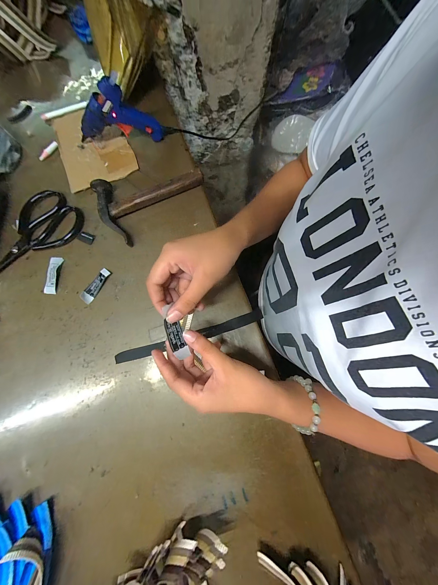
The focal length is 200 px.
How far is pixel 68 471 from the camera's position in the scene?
29.3 cm

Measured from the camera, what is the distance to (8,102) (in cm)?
44.6

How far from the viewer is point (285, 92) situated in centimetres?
58.1

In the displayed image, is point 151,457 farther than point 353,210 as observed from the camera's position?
Yes

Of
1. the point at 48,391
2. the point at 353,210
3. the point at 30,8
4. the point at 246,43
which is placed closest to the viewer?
the point at 353,210

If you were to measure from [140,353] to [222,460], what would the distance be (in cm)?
19.3

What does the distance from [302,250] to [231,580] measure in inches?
16.93

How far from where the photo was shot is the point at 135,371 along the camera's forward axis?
314 millimetres

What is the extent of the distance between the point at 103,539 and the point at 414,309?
0.450m

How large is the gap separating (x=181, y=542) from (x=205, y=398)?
0.202 metres

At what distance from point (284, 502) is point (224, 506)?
0.083 m

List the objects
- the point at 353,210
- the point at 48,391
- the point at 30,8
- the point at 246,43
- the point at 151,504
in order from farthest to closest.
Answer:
the point at 30,8
the point at 246,43
the point at 48,391
the point at 151,504
the point at 353,210

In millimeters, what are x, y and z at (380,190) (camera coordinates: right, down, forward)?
(119, -75, 150)

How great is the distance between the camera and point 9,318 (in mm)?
334

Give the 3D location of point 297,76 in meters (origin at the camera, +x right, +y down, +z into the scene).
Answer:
(0.217, -0.598, 0.562)

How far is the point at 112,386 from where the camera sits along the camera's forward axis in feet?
1.020

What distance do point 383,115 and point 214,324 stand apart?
28.1cm

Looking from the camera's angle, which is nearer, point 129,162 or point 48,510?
point 48,510

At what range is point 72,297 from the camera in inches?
13.24

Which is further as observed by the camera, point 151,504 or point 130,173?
point 130,173

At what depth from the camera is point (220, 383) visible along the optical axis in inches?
8.19

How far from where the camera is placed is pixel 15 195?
36.5 cm

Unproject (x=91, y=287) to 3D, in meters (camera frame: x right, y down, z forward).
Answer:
(-0.211, -0.008, 0.336)
